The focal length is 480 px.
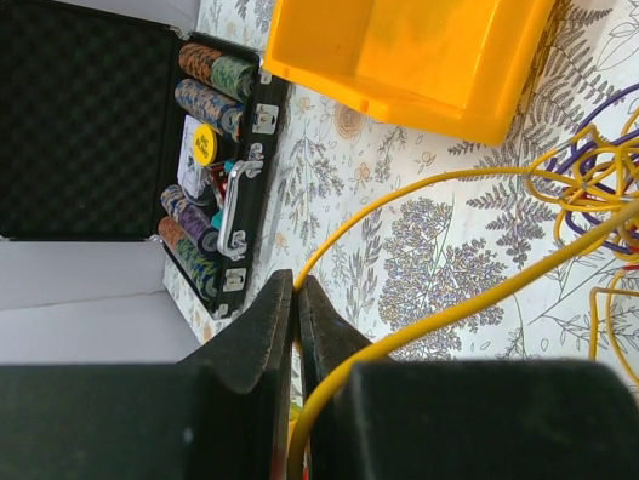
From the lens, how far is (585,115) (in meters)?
0.25

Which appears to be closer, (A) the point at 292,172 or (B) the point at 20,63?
(A) the point at 292,172

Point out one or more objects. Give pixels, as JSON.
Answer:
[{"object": "yellow cable", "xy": [468, 306]}]

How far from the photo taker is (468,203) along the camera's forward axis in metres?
0.31

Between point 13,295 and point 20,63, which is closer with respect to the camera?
point 20,63

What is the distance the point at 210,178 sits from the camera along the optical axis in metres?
0.56

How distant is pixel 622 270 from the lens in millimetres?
235

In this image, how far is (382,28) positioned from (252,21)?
0.718 feet

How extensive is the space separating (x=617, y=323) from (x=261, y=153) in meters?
0.33

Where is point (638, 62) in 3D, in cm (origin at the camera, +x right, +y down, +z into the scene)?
(15.1, -8.4, 22.7)

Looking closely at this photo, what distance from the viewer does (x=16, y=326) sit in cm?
64.8

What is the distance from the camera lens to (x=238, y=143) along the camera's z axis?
0.47m

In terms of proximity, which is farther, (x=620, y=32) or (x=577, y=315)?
(x=577, y=315)

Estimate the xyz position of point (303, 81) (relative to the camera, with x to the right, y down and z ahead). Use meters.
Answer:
(-0.010, -0.105, 0.311)

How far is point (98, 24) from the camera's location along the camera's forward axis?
54.0 centimetres

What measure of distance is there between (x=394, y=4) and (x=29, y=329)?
630 millimetres

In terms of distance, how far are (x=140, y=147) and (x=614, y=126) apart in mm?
556

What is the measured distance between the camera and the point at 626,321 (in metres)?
0.24
